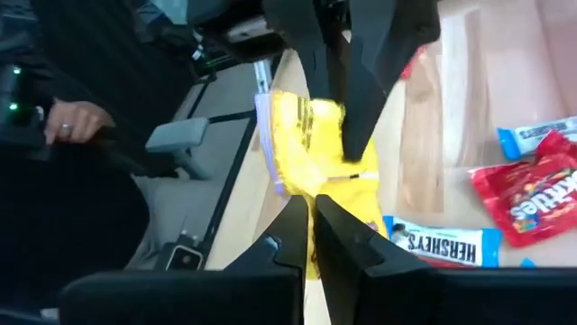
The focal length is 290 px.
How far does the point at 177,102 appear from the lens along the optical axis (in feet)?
8.42

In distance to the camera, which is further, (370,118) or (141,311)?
(370,118)

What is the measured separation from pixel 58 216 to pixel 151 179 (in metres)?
0.34

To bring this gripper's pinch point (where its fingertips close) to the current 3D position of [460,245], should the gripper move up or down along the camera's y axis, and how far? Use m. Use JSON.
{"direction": "down", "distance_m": 0.050}

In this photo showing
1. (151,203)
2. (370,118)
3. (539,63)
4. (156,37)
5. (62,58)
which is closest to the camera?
(370,118)

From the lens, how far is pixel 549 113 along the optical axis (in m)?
0.26

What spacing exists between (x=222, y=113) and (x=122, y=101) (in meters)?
0.71

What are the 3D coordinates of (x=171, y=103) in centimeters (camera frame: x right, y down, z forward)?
(-98.9, -49.5, 251.2)

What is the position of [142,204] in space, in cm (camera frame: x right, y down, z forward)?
(-39.8, 12.1, 80.7)

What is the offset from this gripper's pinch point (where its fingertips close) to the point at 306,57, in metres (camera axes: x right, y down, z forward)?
(-0.001, -0.067, 0.029)

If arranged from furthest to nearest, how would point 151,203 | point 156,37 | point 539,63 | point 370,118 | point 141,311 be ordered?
point 151,203 → point 156,37 → point 539,63 → point 370,118 → point 141,311

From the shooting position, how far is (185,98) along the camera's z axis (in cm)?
263.8

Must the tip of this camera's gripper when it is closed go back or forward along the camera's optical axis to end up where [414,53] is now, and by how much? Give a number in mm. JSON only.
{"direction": "forward", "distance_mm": 35}

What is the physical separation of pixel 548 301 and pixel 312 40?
0.13m

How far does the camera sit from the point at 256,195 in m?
0.40

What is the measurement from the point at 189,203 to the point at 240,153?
1.181 feet

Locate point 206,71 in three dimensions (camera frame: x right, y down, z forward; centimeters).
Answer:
(-18.8, -20.8, 68.2)

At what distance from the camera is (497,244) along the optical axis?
8.97 inches

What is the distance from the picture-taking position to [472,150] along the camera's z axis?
28.2 centimetres

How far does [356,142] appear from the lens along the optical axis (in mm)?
125

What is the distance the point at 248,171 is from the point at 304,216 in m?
0.35

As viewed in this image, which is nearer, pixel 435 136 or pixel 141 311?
pixel 141 311

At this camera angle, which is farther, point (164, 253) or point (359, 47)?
point (164, 253)

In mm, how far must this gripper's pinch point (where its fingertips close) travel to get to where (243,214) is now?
292

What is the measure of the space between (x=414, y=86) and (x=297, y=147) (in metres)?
0.31

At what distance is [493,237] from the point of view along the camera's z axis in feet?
0.76

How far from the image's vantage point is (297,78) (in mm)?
495
